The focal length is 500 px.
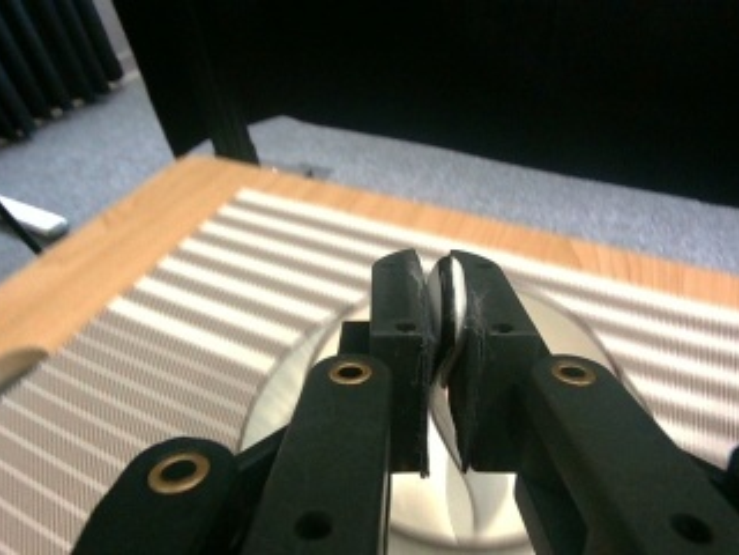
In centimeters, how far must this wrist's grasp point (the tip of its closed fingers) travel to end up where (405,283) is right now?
2.0

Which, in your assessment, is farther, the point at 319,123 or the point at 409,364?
the point at 319,123

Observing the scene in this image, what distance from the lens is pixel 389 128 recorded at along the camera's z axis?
1.361 metres

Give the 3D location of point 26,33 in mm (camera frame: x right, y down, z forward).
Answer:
(-1198, -853, 1784)

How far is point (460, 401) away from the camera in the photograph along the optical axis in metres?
0.087

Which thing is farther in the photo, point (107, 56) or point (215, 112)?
point (107, 56)

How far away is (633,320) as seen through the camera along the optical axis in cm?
29.1

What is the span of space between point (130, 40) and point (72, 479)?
116.0 centimetres

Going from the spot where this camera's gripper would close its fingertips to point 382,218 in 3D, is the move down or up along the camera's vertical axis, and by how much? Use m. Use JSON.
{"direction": "up", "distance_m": 0.053}

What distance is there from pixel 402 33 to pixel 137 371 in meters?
1.078

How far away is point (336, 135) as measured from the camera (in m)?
1.733

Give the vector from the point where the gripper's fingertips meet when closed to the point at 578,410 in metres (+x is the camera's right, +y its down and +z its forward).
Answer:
(0.013, 0.009, -0.050)

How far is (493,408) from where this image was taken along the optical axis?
3.15 inches

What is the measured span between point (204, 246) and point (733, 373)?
344 millimetres

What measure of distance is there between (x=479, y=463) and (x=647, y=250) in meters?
1.307

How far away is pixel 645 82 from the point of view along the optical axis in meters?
0.985

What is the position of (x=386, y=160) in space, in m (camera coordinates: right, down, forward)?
(0.056, -0.369, 1.592)

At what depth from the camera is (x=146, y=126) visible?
190.6cm

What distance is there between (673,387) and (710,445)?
0.033 meters

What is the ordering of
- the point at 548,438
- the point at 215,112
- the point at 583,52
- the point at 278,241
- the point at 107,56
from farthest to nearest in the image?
1. the point at 107,56
2. the point at 215,112
3. the point at 583,52
4. the point at 278,241
5. the point at 548,438

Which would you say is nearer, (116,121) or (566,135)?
(566,135)

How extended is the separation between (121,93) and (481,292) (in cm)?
243.4

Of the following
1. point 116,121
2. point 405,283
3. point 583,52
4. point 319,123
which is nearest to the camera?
point 405,283

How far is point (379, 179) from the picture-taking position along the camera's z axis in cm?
152.3

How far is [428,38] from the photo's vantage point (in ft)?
3.708

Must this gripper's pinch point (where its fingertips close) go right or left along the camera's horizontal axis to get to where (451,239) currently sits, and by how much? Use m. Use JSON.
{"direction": "right", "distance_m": 0.046}

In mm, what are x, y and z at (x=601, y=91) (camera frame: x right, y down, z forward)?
(489, -391, 1035)
